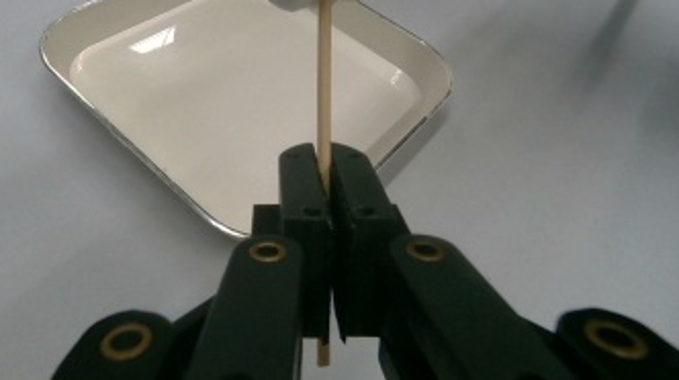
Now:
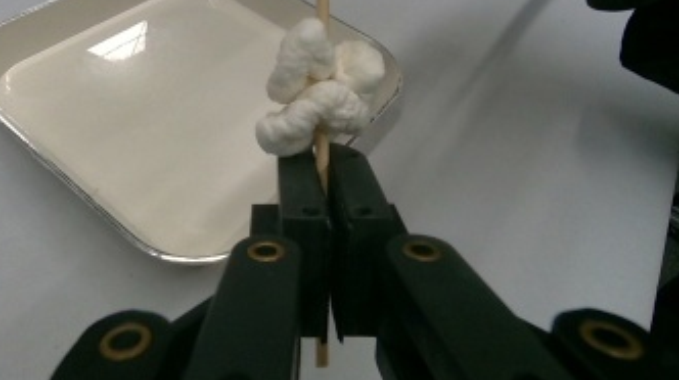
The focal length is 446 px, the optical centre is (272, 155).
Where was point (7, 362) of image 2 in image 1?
[88, 319]
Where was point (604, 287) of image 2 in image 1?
[645, 293]
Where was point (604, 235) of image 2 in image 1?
[646, 244]
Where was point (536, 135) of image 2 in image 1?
[581, 144]
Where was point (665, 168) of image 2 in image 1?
out of view
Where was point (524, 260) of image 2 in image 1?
[566, 262]
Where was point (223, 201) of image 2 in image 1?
hidden
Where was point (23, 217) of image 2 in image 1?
[98, 189]
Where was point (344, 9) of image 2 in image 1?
[394, 11]
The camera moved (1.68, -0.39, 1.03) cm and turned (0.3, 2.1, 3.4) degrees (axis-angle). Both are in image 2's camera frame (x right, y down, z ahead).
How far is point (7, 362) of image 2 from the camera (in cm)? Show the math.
Same point in image 1: (88, 319)
Lens distortion: small
Without the rotation = (88, 319) rotated by (-0.3, -2.1, -3.4) degrees = (79, 336)
Disparity in x = 79 - 7 = 72 px
Pixels from centre = 79 - 272 = -193 px
Depth = (focal length × move right - pixels from centre × move ahead) / disparity = (446 × 1.68 - (-193) × 1.03) / 72 = (749.28 - (-198.79)) / 72 = 948.07 / 72 = 13.2 cm
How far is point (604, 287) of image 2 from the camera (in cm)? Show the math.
Same point in image 1: (645, 293)
Lens distortion: small
Without the rotation = (645, 293) rotated by (-0.3, -2.1, -3.4) degrees = (626, 270)
Disparity in x = 626 - 604 = 22 px
Pixels from centre = 626 - 272 = 354 px
Depth = (focal length × move right - pixels from centre × move ahead) / disparity = (446 × 1.68 - 354 × 1.03) / 22 = (749.28 - 364.62) / 22 = 384.66 / 22 = 17.5 cm
